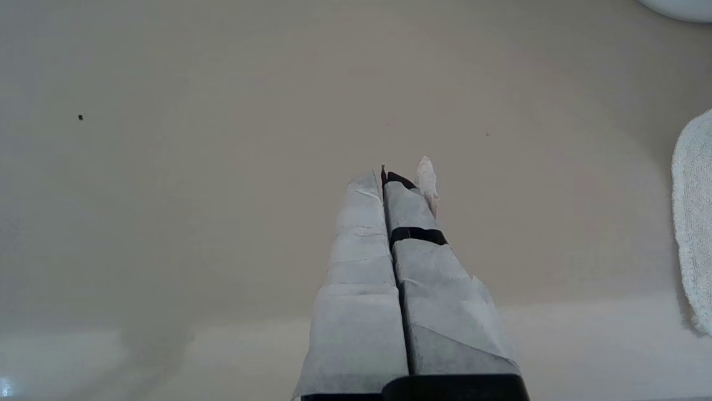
Depth reading at the spot seen at (709, 219) (millimetres)? Leave out the unit. 212
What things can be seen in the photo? Wrapped gripper fingers, a plain pale surface, a white fabric-like item, a small dark speck and part of a white rounded object.
Which has the larger distance to the camera, the surface at (635, 224) or the surface at (702, 31)? surface at (702, 31)
For this image, determine the depth of the surface at (200, 227). In millimetres, please. Leave out the unit. 224
Is the surface at (239, 234) at less than 300 mm from the camera? Yes.
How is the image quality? Slightly soft, with dull, muted colours.
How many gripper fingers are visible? There are two gripper fingers visible.
